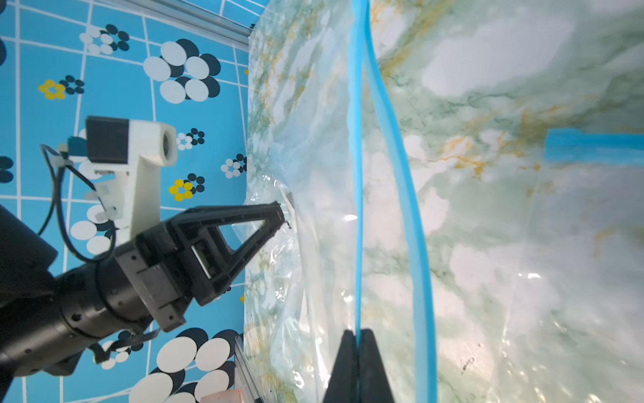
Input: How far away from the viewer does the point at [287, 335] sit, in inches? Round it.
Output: Approximately 15 in
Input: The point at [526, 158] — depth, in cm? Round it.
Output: Approximately 12 cm
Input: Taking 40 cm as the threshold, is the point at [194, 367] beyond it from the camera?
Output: Yes
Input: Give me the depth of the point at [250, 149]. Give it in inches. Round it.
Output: Approximately 22 in
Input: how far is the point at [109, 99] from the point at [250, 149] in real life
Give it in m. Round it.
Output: Approximately 0.28 m
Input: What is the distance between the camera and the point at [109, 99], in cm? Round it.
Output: Approximately 54 cm
